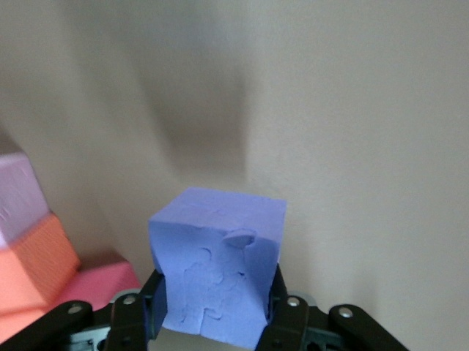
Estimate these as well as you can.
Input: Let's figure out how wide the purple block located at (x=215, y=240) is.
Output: 0.057m
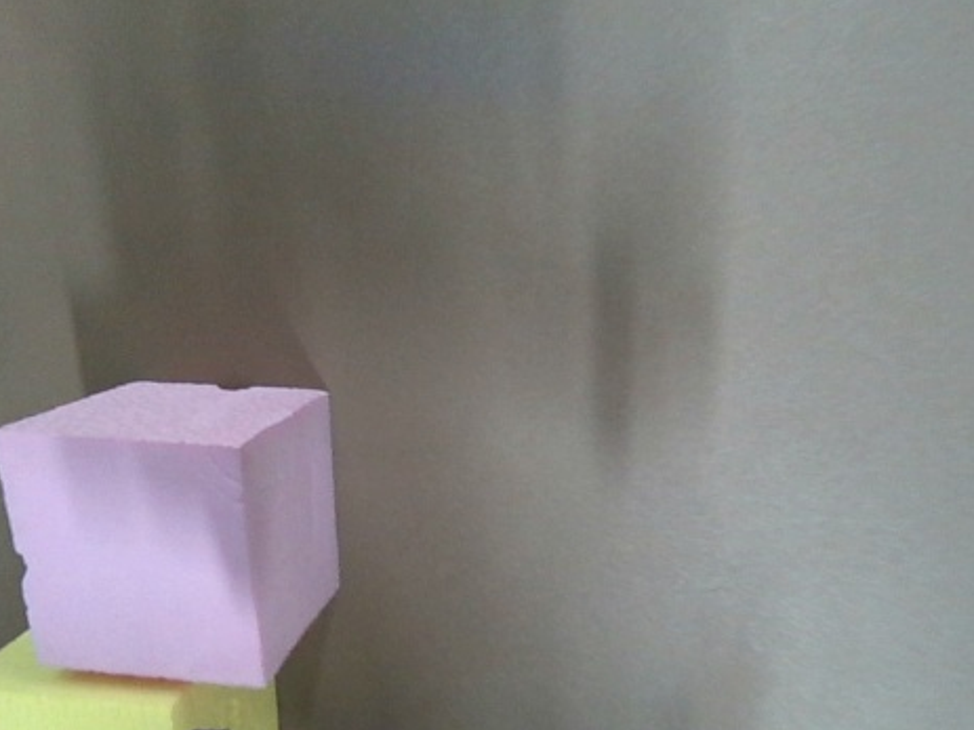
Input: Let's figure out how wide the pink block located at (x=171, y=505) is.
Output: 0.080m
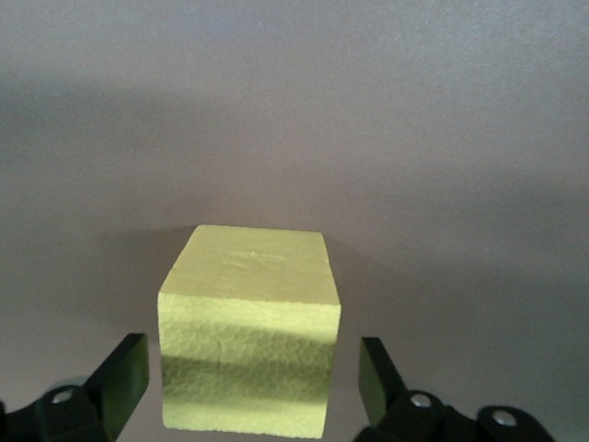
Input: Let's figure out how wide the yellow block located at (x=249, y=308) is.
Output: 0.055m
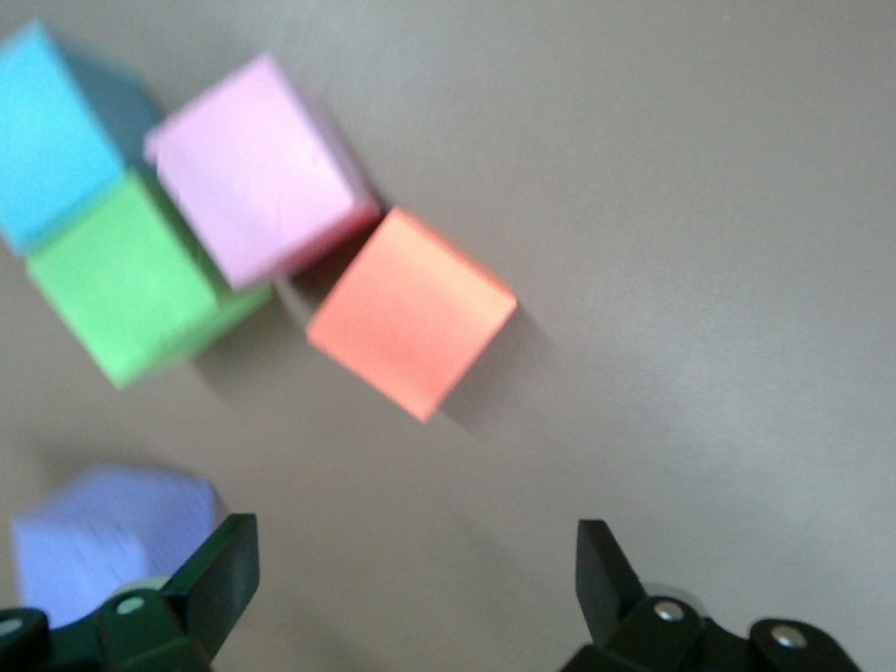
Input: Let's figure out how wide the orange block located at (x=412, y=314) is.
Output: 0.061m
